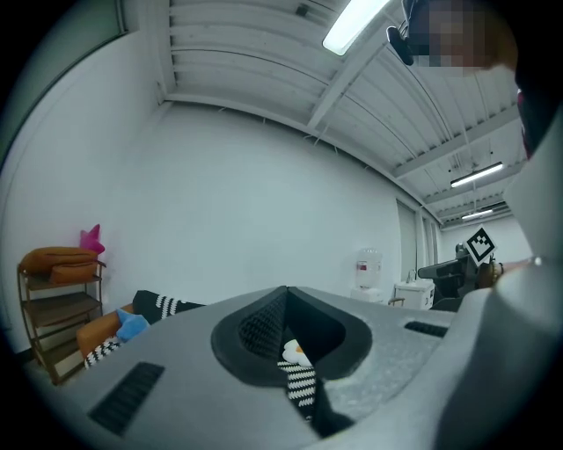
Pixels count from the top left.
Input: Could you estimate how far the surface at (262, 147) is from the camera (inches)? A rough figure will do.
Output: 53
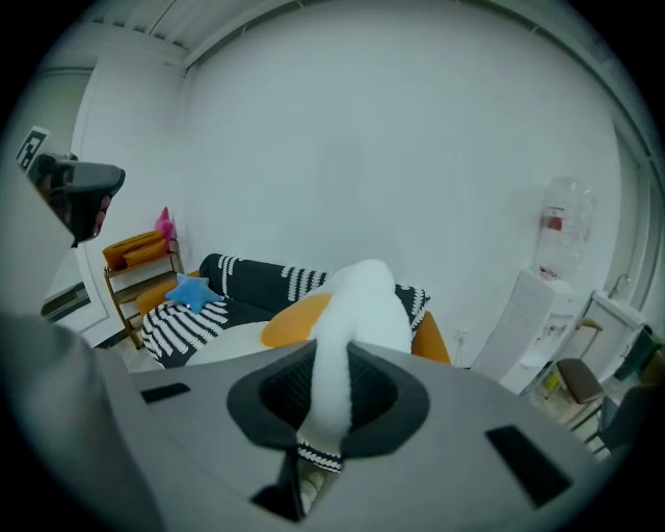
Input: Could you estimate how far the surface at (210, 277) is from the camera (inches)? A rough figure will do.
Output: 41
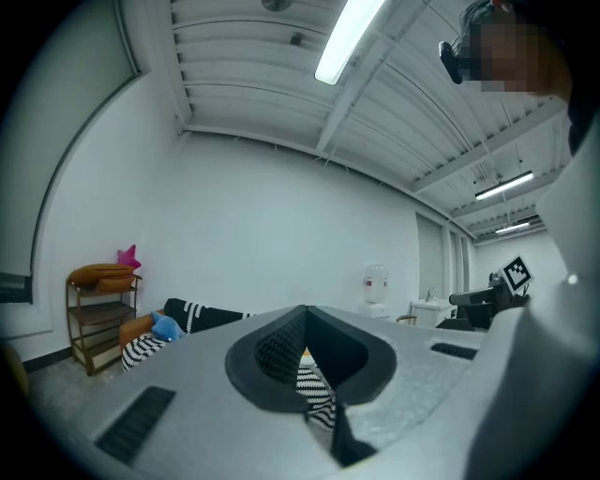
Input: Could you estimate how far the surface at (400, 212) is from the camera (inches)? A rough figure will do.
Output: 83
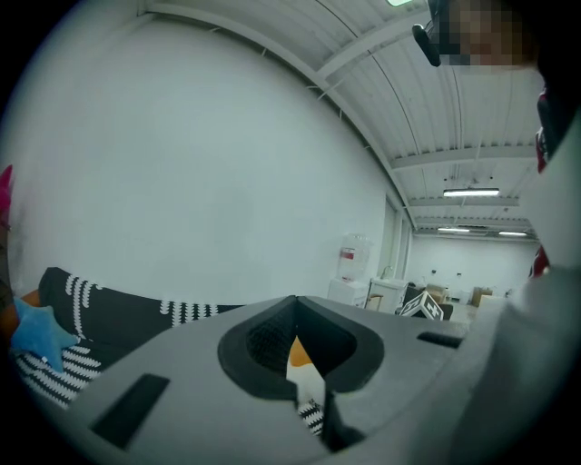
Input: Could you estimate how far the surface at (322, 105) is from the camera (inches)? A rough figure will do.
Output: 46
